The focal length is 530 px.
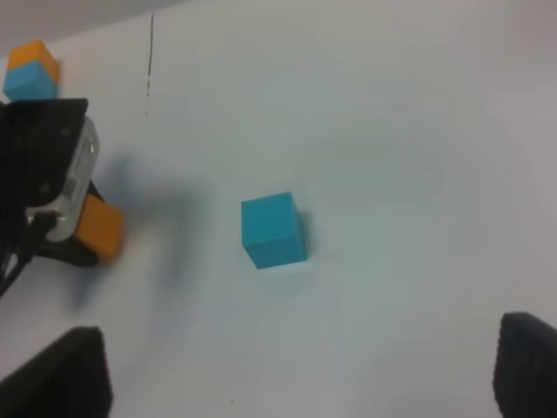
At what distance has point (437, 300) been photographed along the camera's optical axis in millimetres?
356

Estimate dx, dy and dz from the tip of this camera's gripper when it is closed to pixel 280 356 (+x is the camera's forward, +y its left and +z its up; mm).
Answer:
(238, 2, -69)

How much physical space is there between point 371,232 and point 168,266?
0.16 meters

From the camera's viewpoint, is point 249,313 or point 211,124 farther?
point 211,124

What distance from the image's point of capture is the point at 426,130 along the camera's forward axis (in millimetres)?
440

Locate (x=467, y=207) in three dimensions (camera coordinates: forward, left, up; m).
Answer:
(0.391, -0.137, 0.002)

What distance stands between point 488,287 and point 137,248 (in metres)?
0.27

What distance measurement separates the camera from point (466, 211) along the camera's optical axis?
389mm

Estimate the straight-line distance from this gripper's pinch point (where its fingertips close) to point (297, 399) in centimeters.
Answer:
23.8

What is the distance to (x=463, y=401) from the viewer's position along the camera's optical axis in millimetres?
318

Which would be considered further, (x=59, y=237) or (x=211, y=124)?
(x=211, y=124)

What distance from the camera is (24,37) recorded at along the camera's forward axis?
0.64 m

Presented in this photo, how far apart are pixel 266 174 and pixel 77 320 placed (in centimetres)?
18.9

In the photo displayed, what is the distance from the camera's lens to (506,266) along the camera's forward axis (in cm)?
35.9

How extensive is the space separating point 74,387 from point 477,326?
293 mm

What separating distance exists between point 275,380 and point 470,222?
17.7 centimetres

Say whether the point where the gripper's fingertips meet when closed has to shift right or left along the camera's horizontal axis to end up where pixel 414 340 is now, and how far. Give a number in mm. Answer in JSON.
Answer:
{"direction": "right", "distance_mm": 84}

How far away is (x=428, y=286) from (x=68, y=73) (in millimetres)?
460

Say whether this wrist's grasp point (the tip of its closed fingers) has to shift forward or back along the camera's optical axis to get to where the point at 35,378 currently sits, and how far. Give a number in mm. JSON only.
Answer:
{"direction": "back", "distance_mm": 27}

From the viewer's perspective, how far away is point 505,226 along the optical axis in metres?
0.38

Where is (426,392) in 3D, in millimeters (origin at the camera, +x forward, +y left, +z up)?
(325, -89, -111)

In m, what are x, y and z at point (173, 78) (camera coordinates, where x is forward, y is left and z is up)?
(0.554, 0.111, 0.136)

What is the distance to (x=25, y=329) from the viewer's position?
41.3 centimetres

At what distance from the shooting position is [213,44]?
1.872ft
